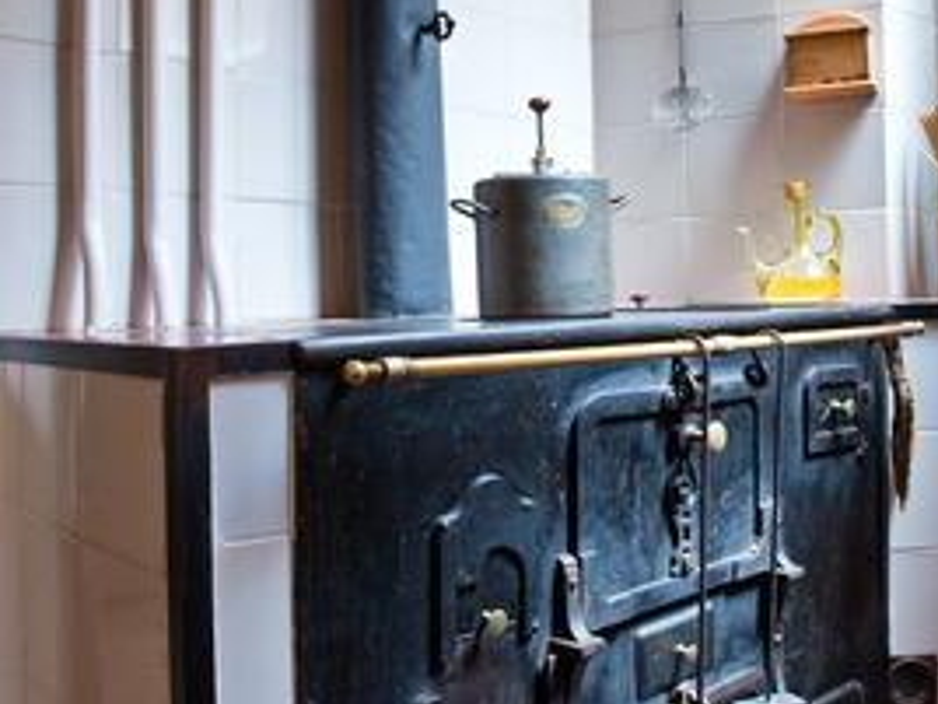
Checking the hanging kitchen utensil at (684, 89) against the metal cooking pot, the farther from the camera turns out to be the hanging kitchen utensil.
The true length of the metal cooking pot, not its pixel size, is 0.33m.
